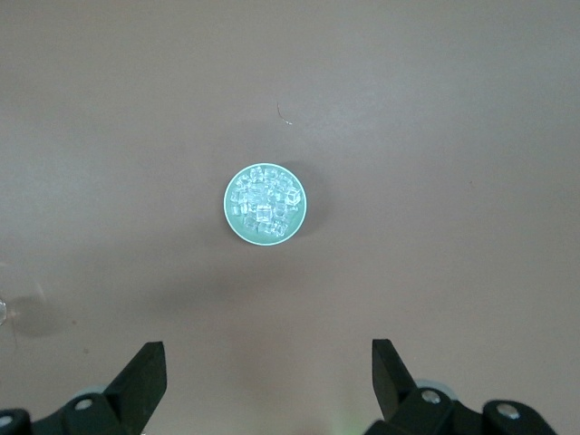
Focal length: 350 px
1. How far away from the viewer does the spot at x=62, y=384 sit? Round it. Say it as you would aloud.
sixty-eight centimetres
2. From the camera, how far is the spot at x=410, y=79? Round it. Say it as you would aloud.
fifty-nine centimetres
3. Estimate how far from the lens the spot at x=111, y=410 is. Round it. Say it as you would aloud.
ten centimetres
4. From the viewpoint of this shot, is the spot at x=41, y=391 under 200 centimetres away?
yes
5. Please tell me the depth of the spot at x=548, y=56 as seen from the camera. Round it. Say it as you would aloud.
fifty-eight centimetres
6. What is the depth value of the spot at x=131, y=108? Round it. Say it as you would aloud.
sixty centimetres
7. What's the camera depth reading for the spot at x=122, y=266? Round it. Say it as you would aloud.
sixty-four centimetres
